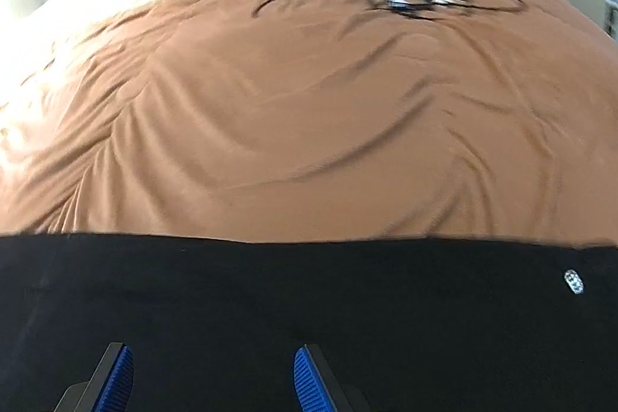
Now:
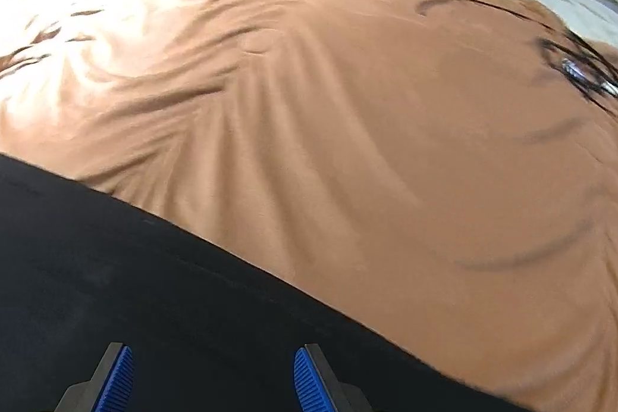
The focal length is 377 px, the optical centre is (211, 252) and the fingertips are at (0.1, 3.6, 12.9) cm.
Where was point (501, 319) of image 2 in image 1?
[341, 200]
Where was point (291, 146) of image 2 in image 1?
[160, 156]
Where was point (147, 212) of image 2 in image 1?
[68, 233]
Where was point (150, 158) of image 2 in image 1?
[66, 200]
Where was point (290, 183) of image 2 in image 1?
[162, 180]
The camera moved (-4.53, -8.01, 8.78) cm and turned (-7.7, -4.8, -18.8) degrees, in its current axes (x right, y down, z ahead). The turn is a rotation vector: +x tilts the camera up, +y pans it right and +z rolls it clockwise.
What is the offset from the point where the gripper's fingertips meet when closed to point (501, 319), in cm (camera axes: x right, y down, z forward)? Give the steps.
Match in image 1: (341, 200)
Lens distortion: too large to triangulate
Depth by eye ≈ 19.0 cm
Right of the camera ≈ 19.1 cm
Down from the camera ≈ 4.4 cm
From the fingertips = (right, down, depth) − fingertips = (19.1, 4.4, 19.0) − (0.1, 3.6, 12.9) = (19.0, 0.8, 6.1) cm
Between the fingers? no
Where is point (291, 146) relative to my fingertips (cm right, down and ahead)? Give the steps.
Match in image 1: (160, 156)
Lens distortion: too large to triangulate
Depth by eye ≈ 30.8 cm
Right of the camera ≈ 6.8 cm
Down from the camera ≈ -9.1 cm
From the fingertips = (right, down, depth) − fingertips = (6.8, -9.1, 30.8) − (0.1, 3.6, 12.9) = (6.7, -12.7, 17.9) cm
Between the fingers? no
